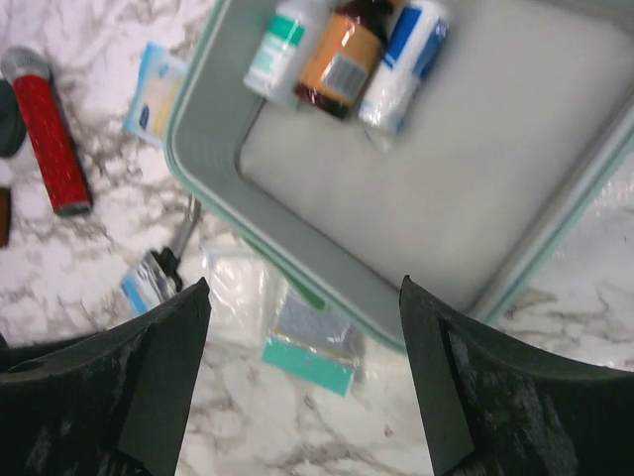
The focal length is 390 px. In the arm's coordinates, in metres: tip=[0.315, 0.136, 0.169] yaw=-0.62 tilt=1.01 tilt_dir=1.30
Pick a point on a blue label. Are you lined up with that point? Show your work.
Blue label: at (428, 57)
Spot straight below the gripper: (412, 276)
Gap right in the picture ≈ 0.023 m
Gap up in the picture ≈ 0.143 m
Picture right, in the arm's axes = (cos(yaw), sin(yaw)) = (cos(-0.62), sin(-0.62)) = (0.814, -0.581)
Picture up, in the arm's axes = (-sin(yaw), cos(yaw)) = (0.581, 0.814)
Move = gap right × picture right + gap up × picture up = 0.023 × (0.814, -0.581) + 0.143 × (0.581, 0.814) = (0.102, 0.103) m
New position = tip + move = (0.315, 0.136) + (0.102, 0.103) = (0.417, 0.239) m
Length of the move = √(0.102² + 0.103²) = 0.145 m
Lined up (within 0.02 m)? 0.145 ≥ 0.02, so no
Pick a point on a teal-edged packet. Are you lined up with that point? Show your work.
Teal-edged packet: at (311, 344)
Spot straight below the gripper: (412, 276)
Gap right in the picture ≈ -0.080 m
Gap up in the picture ≈ -0.055 m
Picture right, in the arm's axes = (cos(yaw), sin(yaw)) = (cos(-0.62), sin(-0.62)) = (0.814, -0.581)
Picture up, in the arm's axes = (-sin(yaw), cos(yaw)) = (0.581, 0.814)
Move = gap right × picture right + gap up × picture up = -0.080 × (0.814, -0.581) + (-0.055) × (0.581, 0.814) = (-0.097, 0.002) m
New position = tip + move = (0.315, 0.136) + (-0.097, 0.002) = (0.218, 0.138) m
Length of the move = √((-0.097)² + 0.002²) = 0.097 m
Lined up (within 0.02 m)? 0.097 ≥ 0.02, so no
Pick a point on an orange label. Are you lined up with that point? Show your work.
Orange label: at (347, 57)
Spot straight below the gripper: (412, 276)
Gap right in the picture ≈ -0.026 m
Gap up in the picture ≈ 0.146 m
Picture right, in the arm's axes = (cos(yaw), sin(yaw)) = (cos(-0.62), sin(-0.62)) = (0.814, -0.581)
Picture up, in the arm's axes = (-sin(yaw), cos(yaw)) = (0.581, 0.814)
Move = gap right × picture right + gap up × picture up = -0.026 × (0.814, -0.581) + 0.146 × (0.581, 0.814) = (0.064, 0.134) m
New position = tip + move = (0.315, 0.136) + (0.064, 0.134) = (0.379, 0.270) m
Length of the move = √(0.064² + 0.134²) = 0.148 m
Lined up (within 0.02 m)? 0.148 ≥ 0.02, so no
